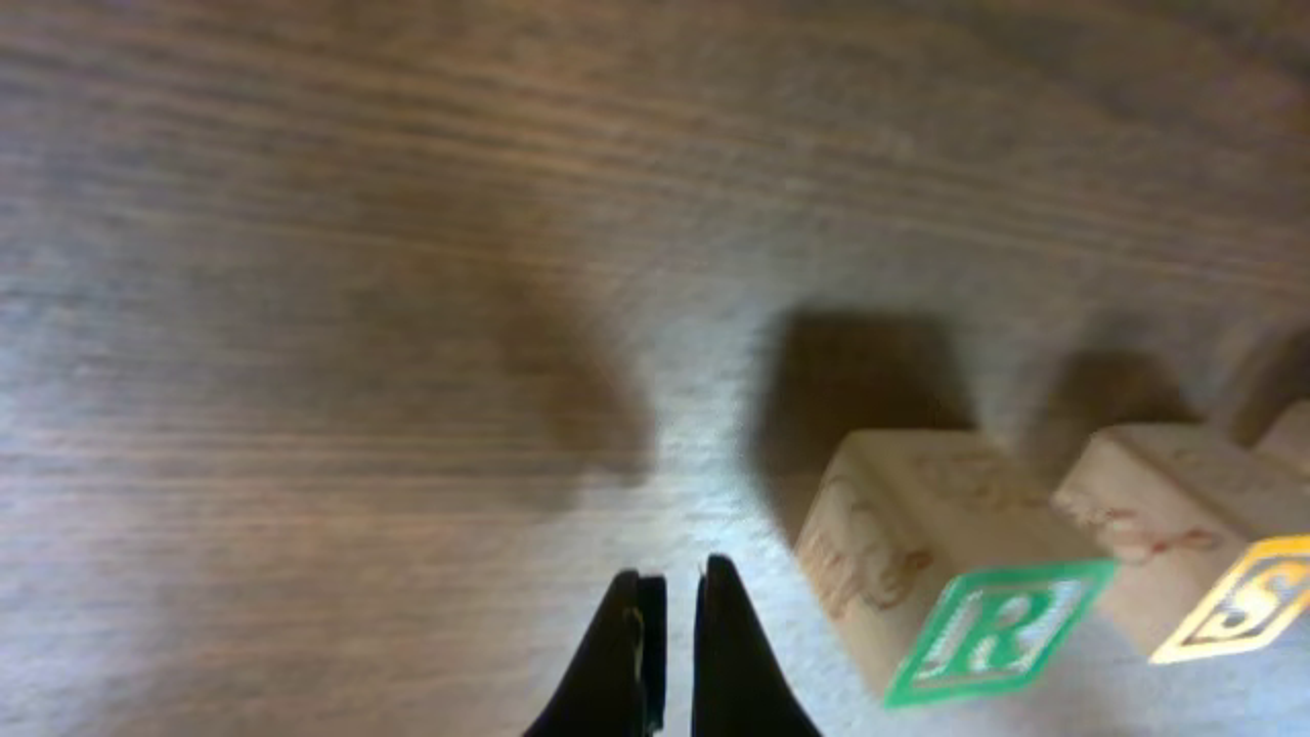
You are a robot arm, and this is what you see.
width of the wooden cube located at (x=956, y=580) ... 44 millimetres
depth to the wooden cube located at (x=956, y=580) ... 87 millimetres
